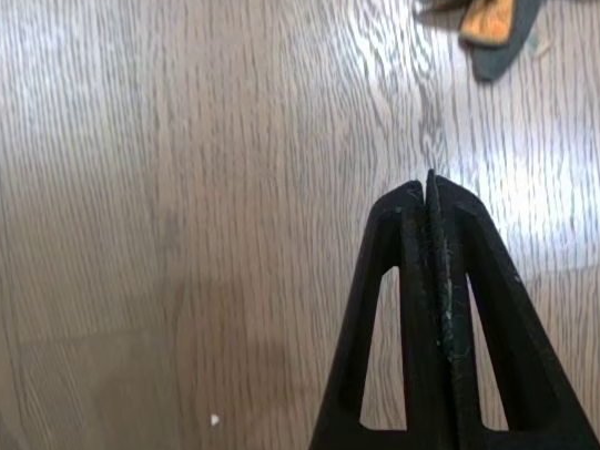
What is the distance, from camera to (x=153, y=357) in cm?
60.3

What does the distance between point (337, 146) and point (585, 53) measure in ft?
0.728

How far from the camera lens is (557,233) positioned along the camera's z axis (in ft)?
1.874

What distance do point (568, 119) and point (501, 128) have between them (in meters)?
0.056

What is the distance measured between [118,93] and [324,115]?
0.173 meters

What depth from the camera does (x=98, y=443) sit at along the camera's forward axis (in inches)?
23.85

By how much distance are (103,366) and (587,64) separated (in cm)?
47.5

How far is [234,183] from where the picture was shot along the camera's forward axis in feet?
1.968

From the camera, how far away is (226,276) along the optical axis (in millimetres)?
599

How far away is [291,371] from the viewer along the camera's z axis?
23.30 inches

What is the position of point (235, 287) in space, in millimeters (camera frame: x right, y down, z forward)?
(-54, 51, 598)

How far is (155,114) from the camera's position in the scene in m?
0.608

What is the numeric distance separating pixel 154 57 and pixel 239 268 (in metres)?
0.191

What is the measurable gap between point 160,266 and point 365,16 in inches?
10.61

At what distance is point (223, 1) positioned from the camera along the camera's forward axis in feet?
1.988

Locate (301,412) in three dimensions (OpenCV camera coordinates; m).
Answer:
(0.000, 0.154, 0.591)

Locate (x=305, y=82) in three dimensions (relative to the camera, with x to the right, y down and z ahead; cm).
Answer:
(0.4, -11.9, 59.7)

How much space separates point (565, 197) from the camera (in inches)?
22.48
